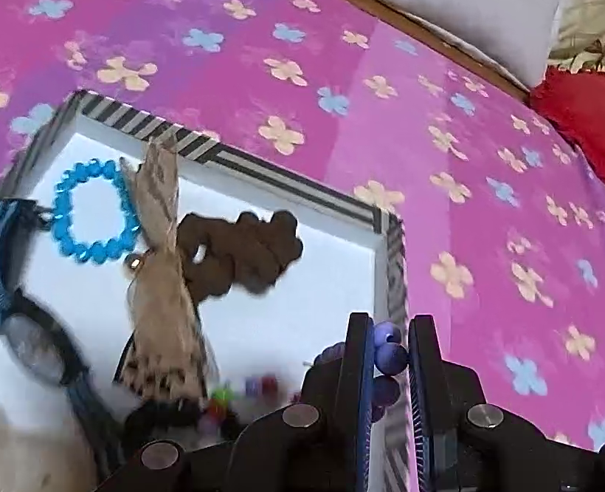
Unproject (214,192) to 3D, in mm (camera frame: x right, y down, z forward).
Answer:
(-57, -33, 284)

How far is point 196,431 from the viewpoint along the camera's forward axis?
187 mm

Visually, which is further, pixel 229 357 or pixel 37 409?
pixel 229 357

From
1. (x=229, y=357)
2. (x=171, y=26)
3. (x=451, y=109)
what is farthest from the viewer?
(x=451, y=109)

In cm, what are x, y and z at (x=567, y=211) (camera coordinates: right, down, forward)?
(32.0, -4.0, 48.4)

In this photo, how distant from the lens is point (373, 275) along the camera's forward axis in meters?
0.296

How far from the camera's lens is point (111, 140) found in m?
0.266

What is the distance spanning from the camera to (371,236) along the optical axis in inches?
11.81

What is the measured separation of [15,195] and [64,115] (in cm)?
5.8

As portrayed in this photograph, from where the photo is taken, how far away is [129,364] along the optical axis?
0.644 feet

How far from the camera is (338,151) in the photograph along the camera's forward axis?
36.5 cm

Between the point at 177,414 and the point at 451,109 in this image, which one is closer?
the point at 177,414

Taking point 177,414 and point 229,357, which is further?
point 229,357

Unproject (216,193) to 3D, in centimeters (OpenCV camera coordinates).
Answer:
(-5.5, -3.3, 28.4)

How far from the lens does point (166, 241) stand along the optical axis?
22.5 centimetres

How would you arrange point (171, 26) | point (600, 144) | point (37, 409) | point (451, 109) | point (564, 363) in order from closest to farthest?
point (37, 409) → point (564, 363) → point (171, 26) → point (451, 109) → point (600, 144)

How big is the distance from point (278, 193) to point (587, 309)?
32.6cm

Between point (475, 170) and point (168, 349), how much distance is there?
14.33 inches

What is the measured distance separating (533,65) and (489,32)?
0.388ft

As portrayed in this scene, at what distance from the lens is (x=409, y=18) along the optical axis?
0.743m

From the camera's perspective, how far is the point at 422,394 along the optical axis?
0.088 metres

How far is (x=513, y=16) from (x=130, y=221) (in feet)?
2.695

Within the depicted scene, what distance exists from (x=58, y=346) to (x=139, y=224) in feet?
0.304
